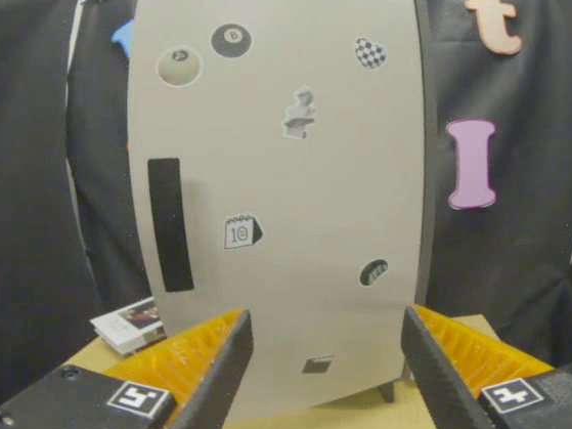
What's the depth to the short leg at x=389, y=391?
603 mm
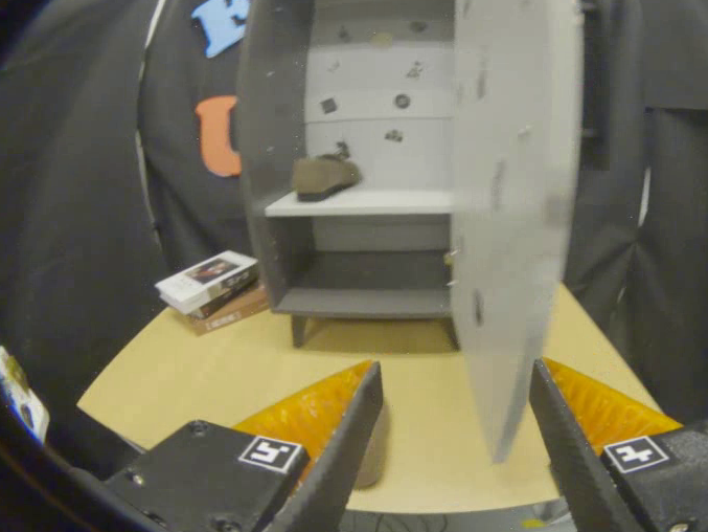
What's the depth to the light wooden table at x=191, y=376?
621 mm
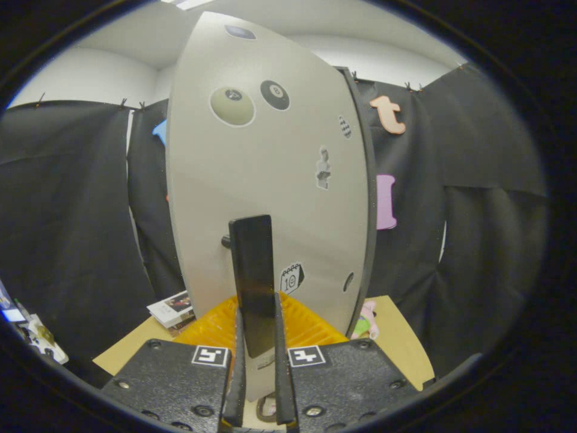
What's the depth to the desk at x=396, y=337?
532 mm
